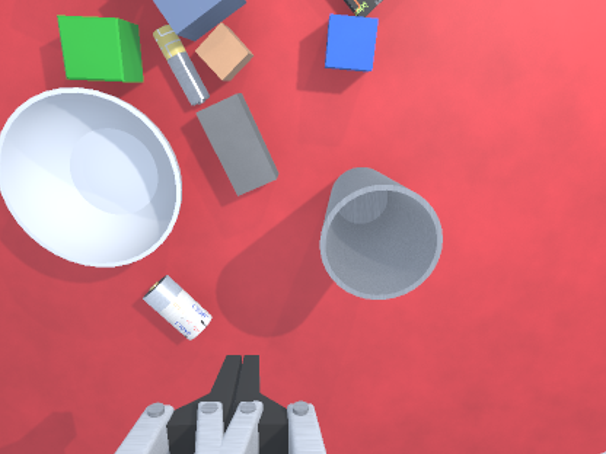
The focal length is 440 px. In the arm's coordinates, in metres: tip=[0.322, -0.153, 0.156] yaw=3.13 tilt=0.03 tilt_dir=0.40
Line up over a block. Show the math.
Block: pixel (238, 144)
Going straight down, the gripper lands at: (280, 220)
Gap right in the picture ~ -0.028 m
Gap up in the picture ~ 0.060 m
Picture right, in the arm's axes = (cos(yaw), sin(yaw)) = (cos(3.13), sin(3.13)) = (-1.000, 0.012)
Picture up, in the arm's axes = (-sin(yaw), cos(yaw)) = (-0.012, -1.000)
Move = gap right * picture right + gap up * picture up = -0.028 * (-1.000, 0.012) + 0.060 * (-0.012, -1.000) = (0.027, -0.060) m
Target = tip + move = (0.322, -0.153) + (0.027, -0.060) = (0.349, -0.213) m
Distance to move = sqrt(0.027**2 + (-0.060)**2) = 0.066 m
Lined up before the move (within 0.02 m)? 0.066 >= 0.02, so no
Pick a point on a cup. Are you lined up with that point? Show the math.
Cup: pixel (378, 236)
Going straight down, the gripper lands at: (280, 220)
Gap right in the picture ~ 0.071 m
Gap up in the picture ~ -0.001 m
Picture right, in the arm's axes = (cos(yaw), sin(yaw)) = (cos(3.13), sin(3.13)) = (-1.000, 0.012)
Picture up, in the arm's axes = (-sin(yaw), cos(yaw)) = (-0.012, -1.000)
Move = gap right * picture right + gap up * picture up = 0.071 * (-1.000, 0.012) + (-0.001) * (-0.012, -1.000) = (-0.071, 0.002) m
Target = tip + move = (0.322, -0.153) + (-0.071, 0.002) = (0.251, -0.151) m
Distance to move = sqrt((-0.071)**2 + 0.002**2) = 0.071 m
Lined up (within 0.02 m)? 0.071 >= 0.02, so no
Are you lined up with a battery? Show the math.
Battery: pixel (178, 307)
Going straight down, the gripper lands at: (280, 220)
Gap right in the picture ~ -0.078 m
Gap up in the picture ~ -0.066 m
Picture right, in the arm's axes = (cos(yaw), sin(yaw)) = (cos(3.13), sin(3.13)) = (-1.000, 0.012)
Picture up, in the arm's axes = (-sin(yaw), cos(yaw)) = (-0.012, -1.000)
Move = gap right * picture right + gap up * picture up = -0.078 * (-1.000, 0.012) + (-0.066) * (-0.012, -1.000) = (0.079, 0.065) m
Target = tip + move = (0.322, -0.153) + (0.079, 0.065) = (0.401, -0.088) m
Distance to move = sqrt(0.079**2 + 0.065**2) = 0.102 m
Lined up (within 0.02 m)? 0.102 >= 0.02, so no
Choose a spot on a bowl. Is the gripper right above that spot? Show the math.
Bowl: pixel (89, 176)
Going straight down, the gripper lands at: (280, 220)
Gap right in the picture ~ -0.141 m
Gap up in the picture ~ 0.031 m
Picture right, in the arm's axes = (cos(yaw), sin(yaw)) = (cos(3.13), sin(3.13)) = (-1.000, 0.012)
Picture up, in the arm's axes = (-sin(yaw), cos(yaw)) = (-0.012, -1.000)
Move = gap right * picture right + gap up * picture up = -0.141 * (-1.000, 0.012) + 0.031 * (-0.012, -1.000) = (0.141, -0.033) m
Target = tip + move = (0.322, -0.153) + (0.141, -0.033) = (0.463, -0.186) m
Distance to move = sqrt(0.141**2 + (-0.033)**2) = 0.145 m
Lined up (within 0.02 m)? 0.145 >= 0.02, so no
